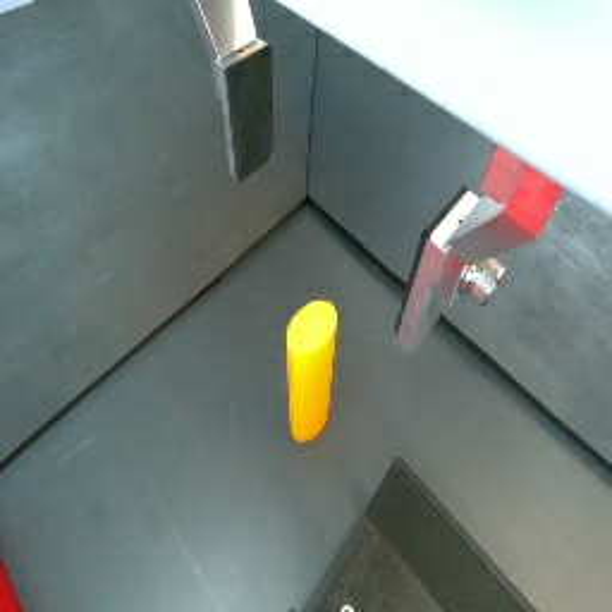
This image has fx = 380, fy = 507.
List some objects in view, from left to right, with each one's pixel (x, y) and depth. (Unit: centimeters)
1. yellow cylinder: [311, 331], 22.0 cm
2. black plastic tray: [407, 553], 24.6 cm

